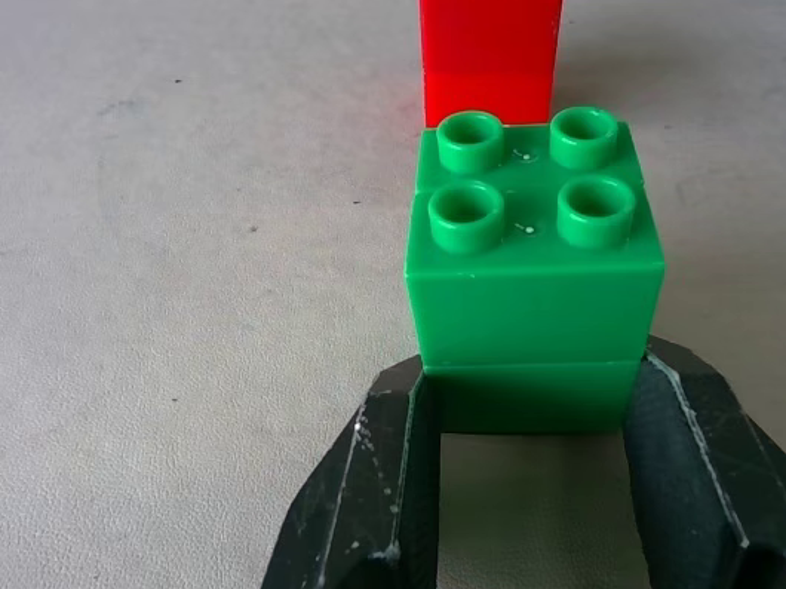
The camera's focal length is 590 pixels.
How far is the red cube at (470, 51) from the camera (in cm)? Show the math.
Real span ≈ 3.1 cm
Edges: (421, 51), (555, 51)
Span in pixels = 555 - 421 = 134 px
Distance = focal length × real span / span in pixels = 590 × 3.1 / 134 = 13.6 cm
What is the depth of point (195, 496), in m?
0.095
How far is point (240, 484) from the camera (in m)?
0.096
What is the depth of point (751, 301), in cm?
11.8
